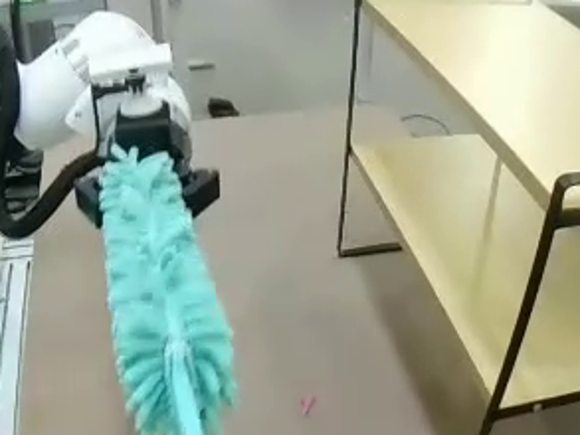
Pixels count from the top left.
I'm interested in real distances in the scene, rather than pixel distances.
1. How far is pixel (26, 410) away from pixel (295, 62)?
approx. 3.150 m
2. depth from camera for pixel (26, 410)
approx. 0.688 m
3. Find the distance between pixel (301, 93) and the camera.
approx. 3.321 m
4. Can you tell me whether pixel (240, 95) or pixel (513, 66) is closer to the camera?
pixel (513, 66)
5. Distance to pixel (295, 62) exceeds distance to pixel (96, 311) by how much?
approx. 2.841 m
6. Estimate the real-world distance between pixel (96, 311) and pixel (240, 95).
approx. 2.585 m
